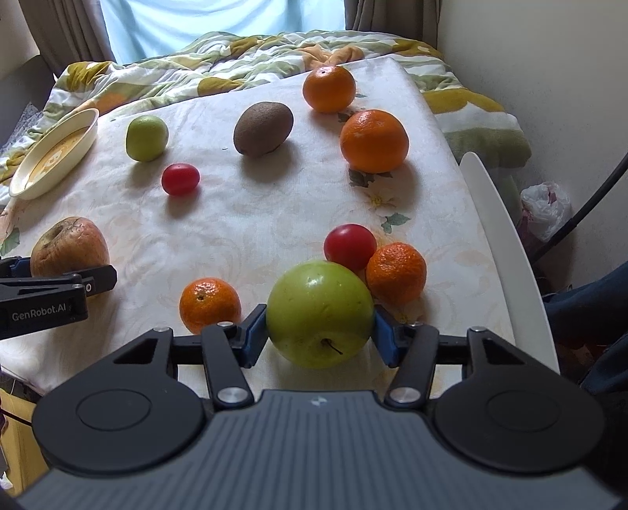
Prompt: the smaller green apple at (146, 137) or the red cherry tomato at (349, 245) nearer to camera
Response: red cherry tomato

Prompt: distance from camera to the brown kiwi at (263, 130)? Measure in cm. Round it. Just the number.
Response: 23

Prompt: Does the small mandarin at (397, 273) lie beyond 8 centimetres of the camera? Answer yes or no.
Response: yes

